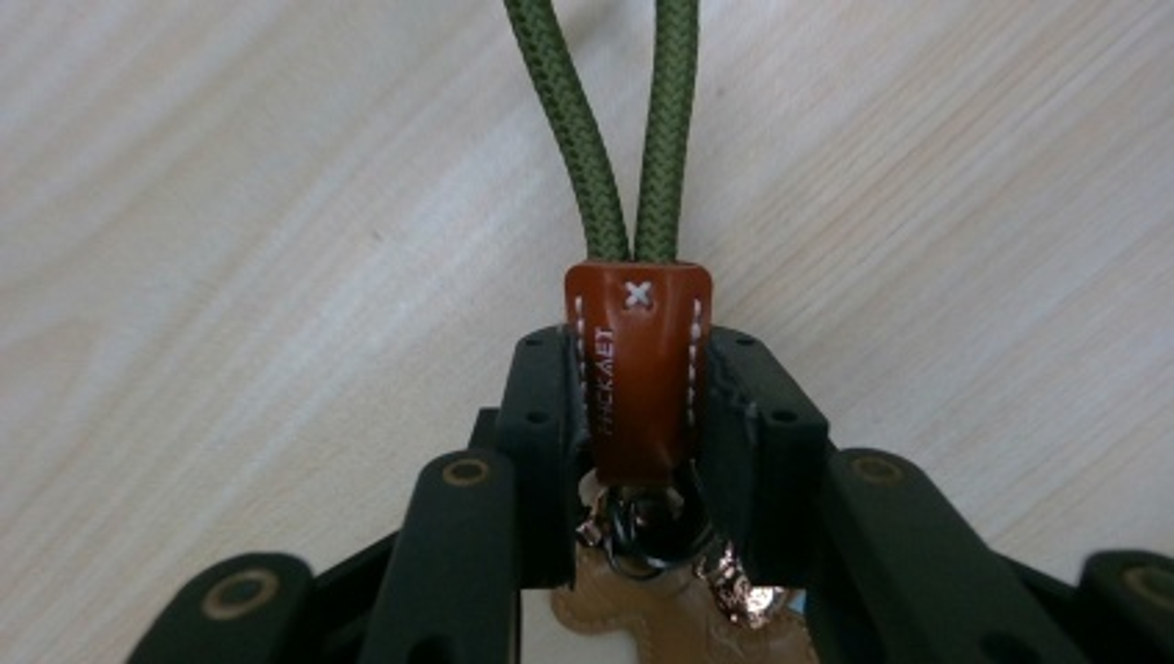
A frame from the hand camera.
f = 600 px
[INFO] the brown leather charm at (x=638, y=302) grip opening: 0.020 meters
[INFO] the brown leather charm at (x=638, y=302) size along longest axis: 0.036 meters
